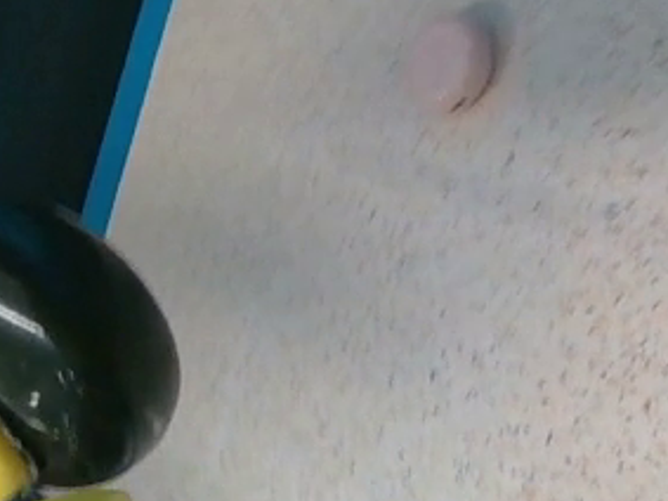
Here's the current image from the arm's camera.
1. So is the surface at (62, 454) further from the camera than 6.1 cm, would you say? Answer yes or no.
yes
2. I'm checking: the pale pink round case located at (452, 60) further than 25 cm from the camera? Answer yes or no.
yes
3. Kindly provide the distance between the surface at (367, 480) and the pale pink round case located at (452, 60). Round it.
20 cm
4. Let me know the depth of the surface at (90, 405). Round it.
13 cm
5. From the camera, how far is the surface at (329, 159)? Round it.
52 cm
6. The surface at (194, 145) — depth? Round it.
65 cm
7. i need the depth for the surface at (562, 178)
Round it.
39 cm
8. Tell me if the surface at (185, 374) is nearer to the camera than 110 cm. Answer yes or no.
yes
